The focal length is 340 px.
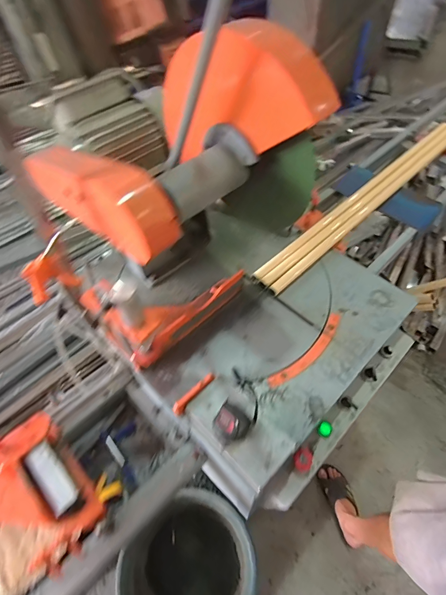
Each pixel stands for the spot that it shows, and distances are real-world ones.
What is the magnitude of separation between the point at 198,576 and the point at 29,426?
2.723 ft

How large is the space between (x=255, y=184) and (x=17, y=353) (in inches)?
51.00

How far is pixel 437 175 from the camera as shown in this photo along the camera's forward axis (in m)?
2.009

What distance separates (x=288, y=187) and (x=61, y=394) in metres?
1.288

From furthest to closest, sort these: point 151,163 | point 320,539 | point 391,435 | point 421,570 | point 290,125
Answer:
point 391,435 → point 320,539 → point 151,163 → point 421,570 → point 290,125

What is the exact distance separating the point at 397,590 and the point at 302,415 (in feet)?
2.851

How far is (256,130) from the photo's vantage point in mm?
547

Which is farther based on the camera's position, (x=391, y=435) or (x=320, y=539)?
(x=391, y=435)

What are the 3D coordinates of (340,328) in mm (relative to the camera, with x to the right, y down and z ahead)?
(283, 75, 805)

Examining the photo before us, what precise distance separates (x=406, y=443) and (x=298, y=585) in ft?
2.193

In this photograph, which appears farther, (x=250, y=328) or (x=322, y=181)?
(x=322, y=181)

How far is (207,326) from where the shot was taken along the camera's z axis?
827 mm

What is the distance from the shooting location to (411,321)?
1540 millimetres

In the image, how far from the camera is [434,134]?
1.270 m

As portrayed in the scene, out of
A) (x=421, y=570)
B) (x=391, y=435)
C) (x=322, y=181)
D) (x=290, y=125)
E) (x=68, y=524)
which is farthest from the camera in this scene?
(x=322, y=181)

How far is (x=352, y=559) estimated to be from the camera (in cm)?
111.6

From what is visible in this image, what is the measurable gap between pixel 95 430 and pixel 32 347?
84.2cm

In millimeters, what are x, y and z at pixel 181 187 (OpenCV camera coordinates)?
(-67, -175, 535)

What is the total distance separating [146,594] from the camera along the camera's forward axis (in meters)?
1.001

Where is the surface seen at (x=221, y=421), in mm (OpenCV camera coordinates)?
(-2, 231, 625)

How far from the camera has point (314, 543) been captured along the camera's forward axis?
45.43 inches

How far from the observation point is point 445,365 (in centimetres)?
153.4

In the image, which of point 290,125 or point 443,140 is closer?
point 290,125
